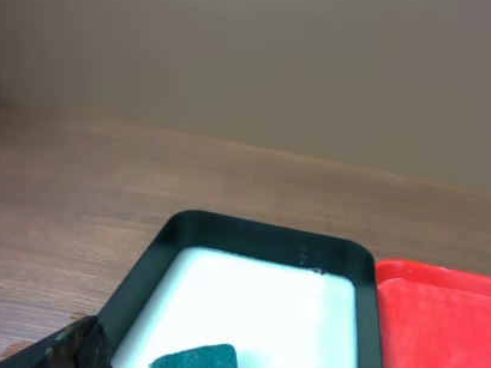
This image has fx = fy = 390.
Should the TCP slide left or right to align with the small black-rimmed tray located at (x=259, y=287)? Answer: left
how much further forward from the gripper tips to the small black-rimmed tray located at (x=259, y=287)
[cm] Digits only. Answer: 20.8
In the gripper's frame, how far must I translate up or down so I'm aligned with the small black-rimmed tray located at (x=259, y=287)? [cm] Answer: down by 15.2
